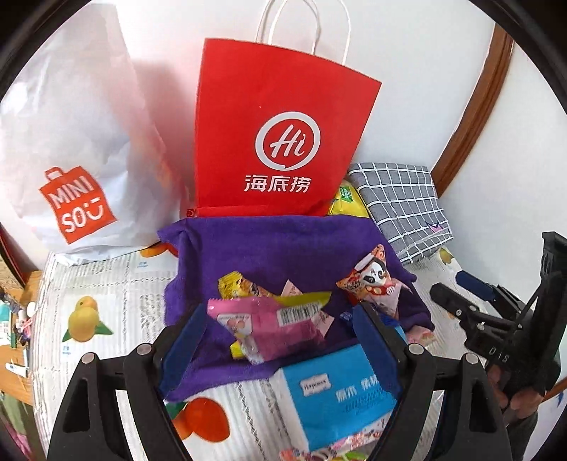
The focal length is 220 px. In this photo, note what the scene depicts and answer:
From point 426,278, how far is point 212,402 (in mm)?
426

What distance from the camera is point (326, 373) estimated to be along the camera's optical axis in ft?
0.551

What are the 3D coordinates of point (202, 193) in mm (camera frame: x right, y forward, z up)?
(-101, 271, 70)

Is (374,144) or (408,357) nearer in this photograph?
(408,357)

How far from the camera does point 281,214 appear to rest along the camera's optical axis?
0.341 m

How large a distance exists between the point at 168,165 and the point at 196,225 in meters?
0.093

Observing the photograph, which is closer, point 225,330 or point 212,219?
point 225,330

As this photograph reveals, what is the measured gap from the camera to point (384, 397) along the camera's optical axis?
0.155 metres

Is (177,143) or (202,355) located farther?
(177,143)

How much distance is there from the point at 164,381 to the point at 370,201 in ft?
1.349

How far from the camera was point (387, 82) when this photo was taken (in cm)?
29.7

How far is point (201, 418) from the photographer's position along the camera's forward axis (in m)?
0.158

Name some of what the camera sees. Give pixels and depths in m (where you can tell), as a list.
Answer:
- panda-print packet (372, 284): 0.245 m
- purple towel (276, 245): 0.333 m
- pink packet (269, 330): 0.166 m
- white Miniso bag (71, 160)
- red paper bag (280, 142): 0.244 m

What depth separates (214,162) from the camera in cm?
24.1

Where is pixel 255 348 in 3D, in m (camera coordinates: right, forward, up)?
(-0.020, 0.169, -0.086)

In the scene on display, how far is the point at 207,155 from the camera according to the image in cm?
23.1

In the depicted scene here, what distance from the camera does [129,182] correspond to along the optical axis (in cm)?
18.2

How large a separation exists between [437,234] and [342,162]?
0.343 metres
